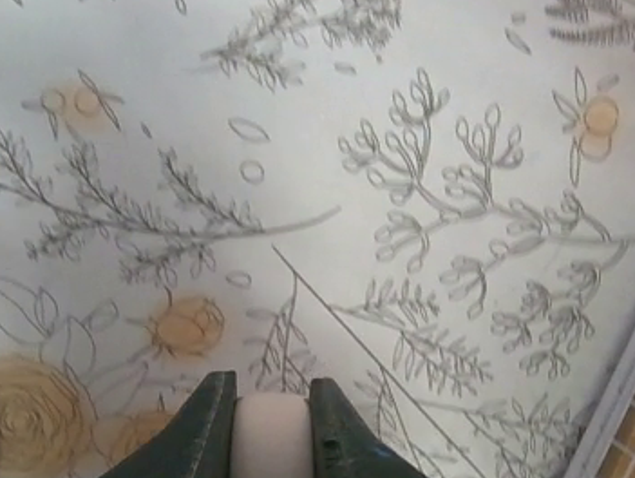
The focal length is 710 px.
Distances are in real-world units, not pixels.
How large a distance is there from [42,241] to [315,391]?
10.4cm

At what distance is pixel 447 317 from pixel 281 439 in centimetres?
11.2

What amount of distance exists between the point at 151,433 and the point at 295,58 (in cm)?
11.4

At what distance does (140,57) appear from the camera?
7.58 inches

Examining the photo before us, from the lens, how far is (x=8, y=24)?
7.35 inches

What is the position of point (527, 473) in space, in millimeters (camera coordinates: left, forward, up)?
(-67, 223, -75)

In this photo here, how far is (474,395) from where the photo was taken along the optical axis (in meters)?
0.217

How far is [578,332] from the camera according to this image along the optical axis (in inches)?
8.64

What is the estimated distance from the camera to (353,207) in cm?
20.5

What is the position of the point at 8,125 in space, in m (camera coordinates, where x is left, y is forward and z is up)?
(0.083, 0.189, 0.030)

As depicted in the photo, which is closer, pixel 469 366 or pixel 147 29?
pixel 147 29

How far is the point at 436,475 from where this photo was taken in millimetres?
218

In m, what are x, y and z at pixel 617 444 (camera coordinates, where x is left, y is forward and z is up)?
(-0.091, 0.213, -0.062)

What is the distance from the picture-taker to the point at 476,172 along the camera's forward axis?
209 millimetres

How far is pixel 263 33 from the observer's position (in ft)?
0.645

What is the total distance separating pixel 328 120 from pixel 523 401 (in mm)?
105

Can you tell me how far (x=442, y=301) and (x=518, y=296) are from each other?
2.3 centimetres

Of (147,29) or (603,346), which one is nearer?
(147,29)

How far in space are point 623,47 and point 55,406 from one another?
0.634 ft

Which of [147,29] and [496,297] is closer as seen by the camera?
[147,29]

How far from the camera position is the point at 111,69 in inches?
7.55
